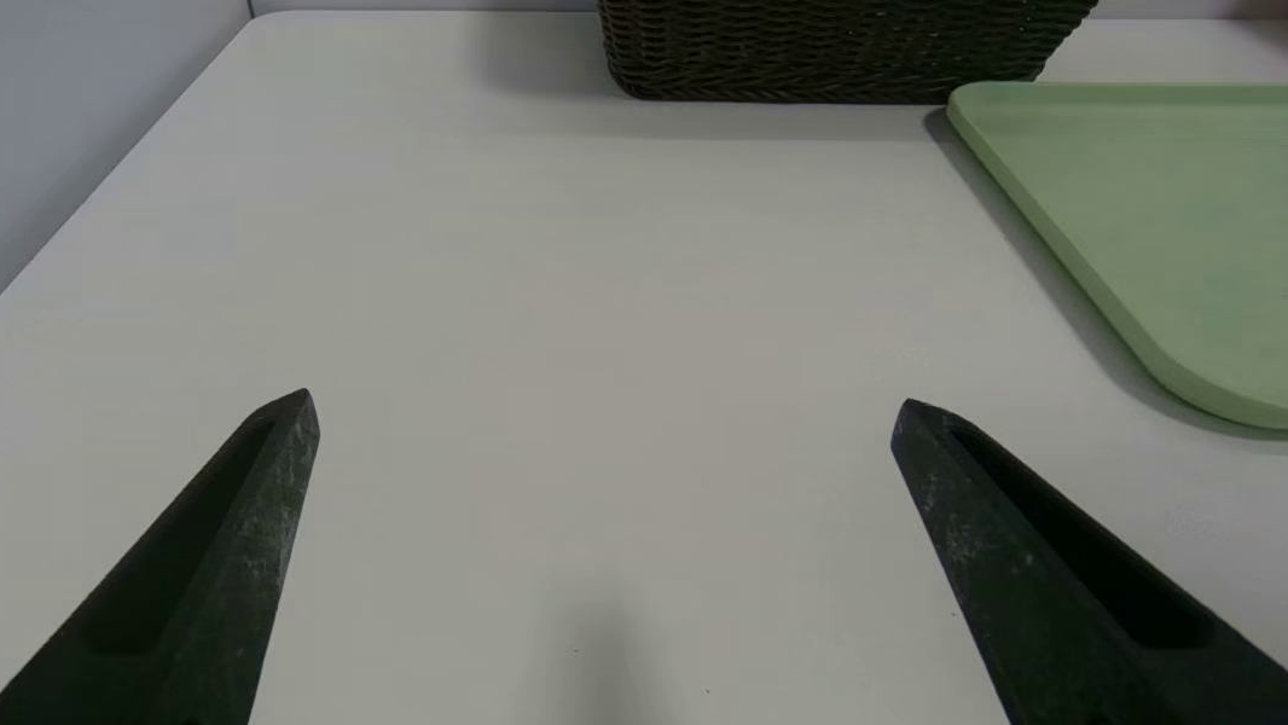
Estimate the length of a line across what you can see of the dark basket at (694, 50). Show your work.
Actual span: about 23.5 cm
Edge pixels: (607, 51), (1052, 51)
Span in the image = 1052 - 607 = 445 px
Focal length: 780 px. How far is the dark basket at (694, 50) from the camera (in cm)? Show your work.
Distance from the camera = focal length * actual span / span in the image = 780 * 23.5 / 445 = 41.2 cm
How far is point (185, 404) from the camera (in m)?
0.260
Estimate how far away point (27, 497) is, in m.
0.230
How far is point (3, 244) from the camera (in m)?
0.329
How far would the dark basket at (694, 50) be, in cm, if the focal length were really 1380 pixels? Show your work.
Distance from the camera = focal length * actual span / span in the image = 1380 * 23.5 / 445 = 72.9 cm
